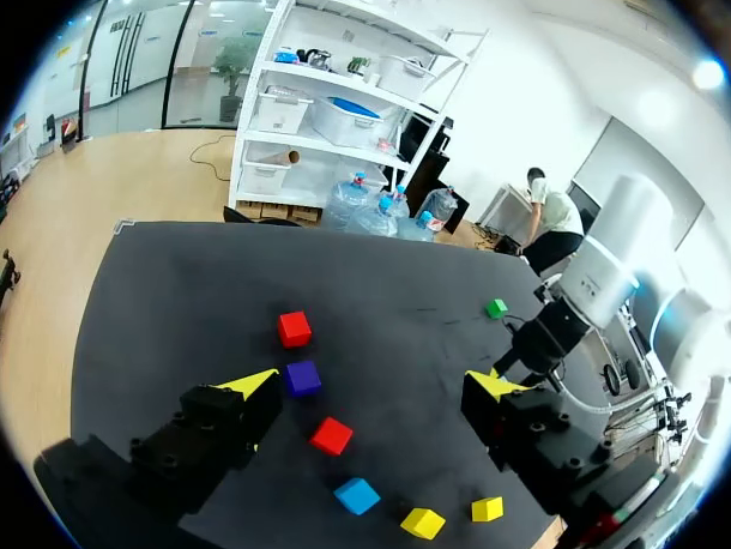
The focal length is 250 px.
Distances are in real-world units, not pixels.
As the crow flies, the spot at pixel x=402, y=215 to the spot at pixel x=267, y=387 is 1495 mm.
The camera's distance to the spot at pixel x=487, y=172 comes out to 2364 mm.
The spot at pixel x=284, y=266 appears at a camera distance of 366 mm.
